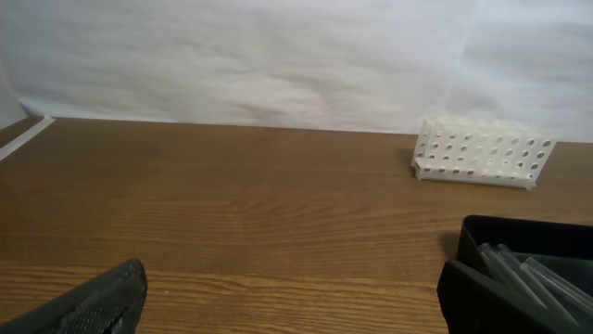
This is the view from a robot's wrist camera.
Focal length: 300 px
> For this image, determine the depth of point (168, 89). (in inches)
23.6 in
> distance from camera to the white wall at (240, 56), in inches?
22.2 in
> Which of the rack at (482, 152) or the tubes at (532, 276) is the shorter distance from the camera?
the tubes
> What depth does the camera see point (209, 123) at, in inches?
24.9 in
> Estimate the distance from the camera to point (236, 130). (in inches)
23.9 in
> Find the distance between point (334, 54) and the camera. (in inches)
21.9 in
> i need the depth for point (566, 199)
(in inches)
17.5 in
> The rack at (482, 152) from point (566, 199), distance, in inches?
5.6 in
